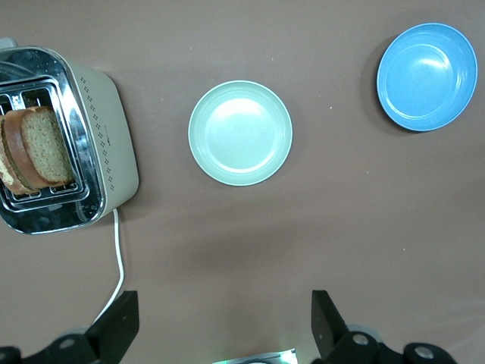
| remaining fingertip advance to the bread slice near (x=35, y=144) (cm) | 21.5 |
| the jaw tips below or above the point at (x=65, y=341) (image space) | above |
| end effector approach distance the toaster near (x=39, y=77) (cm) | 23.1 |
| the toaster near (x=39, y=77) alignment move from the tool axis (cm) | left by 25.7 / up by 18.3 |
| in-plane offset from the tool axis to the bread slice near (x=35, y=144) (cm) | left by 25.6 / up by 9.6 |
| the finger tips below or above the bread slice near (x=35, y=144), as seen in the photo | below |
